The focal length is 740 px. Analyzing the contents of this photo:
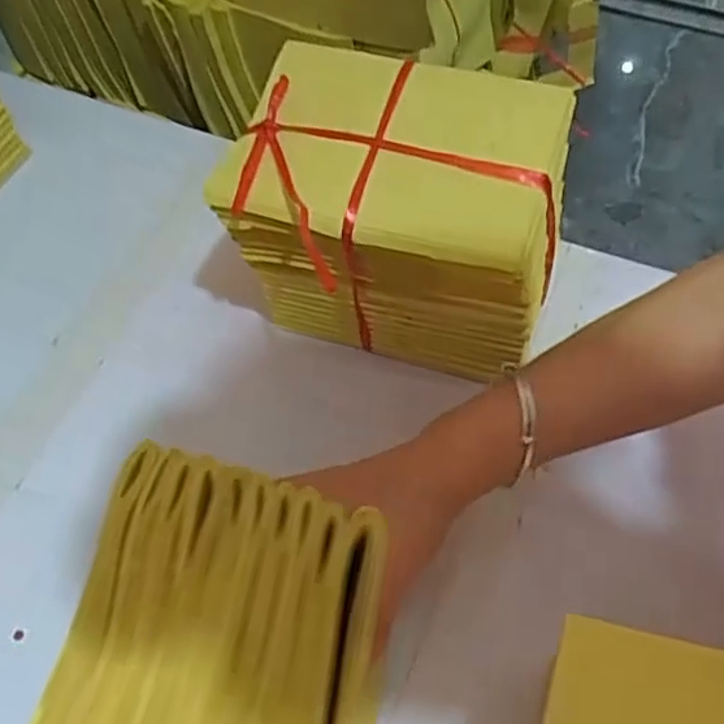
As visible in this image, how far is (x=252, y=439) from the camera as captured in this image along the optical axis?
0.46 m

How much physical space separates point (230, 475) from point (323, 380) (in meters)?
0.22

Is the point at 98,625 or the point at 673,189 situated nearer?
the point at 98,625

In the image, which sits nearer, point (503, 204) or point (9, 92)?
point (503, 204)

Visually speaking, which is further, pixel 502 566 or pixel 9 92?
pixel 9 92

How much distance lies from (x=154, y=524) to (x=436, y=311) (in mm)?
213

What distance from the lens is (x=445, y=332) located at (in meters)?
0.42

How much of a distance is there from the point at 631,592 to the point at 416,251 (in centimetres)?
23.2

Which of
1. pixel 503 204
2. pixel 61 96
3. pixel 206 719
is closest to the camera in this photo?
pixel 206 719

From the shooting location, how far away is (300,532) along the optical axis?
0.24 meters

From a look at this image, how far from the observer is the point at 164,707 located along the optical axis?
207 millimetres

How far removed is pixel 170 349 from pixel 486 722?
284 mm

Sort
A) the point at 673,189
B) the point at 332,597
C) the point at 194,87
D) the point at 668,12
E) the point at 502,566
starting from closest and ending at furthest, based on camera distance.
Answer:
the point at 332,597, the point at 502,566, the point at 194,87, the point at 673,189, the point at 668,12

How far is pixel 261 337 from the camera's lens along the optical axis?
1.540ft

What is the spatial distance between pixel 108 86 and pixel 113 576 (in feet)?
2.31

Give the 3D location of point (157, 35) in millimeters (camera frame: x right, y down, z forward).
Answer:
(-184, -294, 666)

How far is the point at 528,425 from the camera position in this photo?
1.119ft

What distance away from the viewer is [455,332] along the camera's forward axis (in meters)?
0.42

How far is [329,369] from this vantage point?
46.5 cm

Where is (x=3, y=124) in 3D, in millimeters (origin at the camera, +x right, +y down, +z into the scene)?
(-260, -172, 538)

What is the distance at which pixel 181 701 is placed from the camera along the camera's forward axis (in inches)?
8.19

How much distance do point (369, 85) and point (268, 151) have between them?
0.289 feet

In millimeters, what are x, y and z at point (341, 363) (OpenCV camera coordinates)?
(-13, 1, 466)
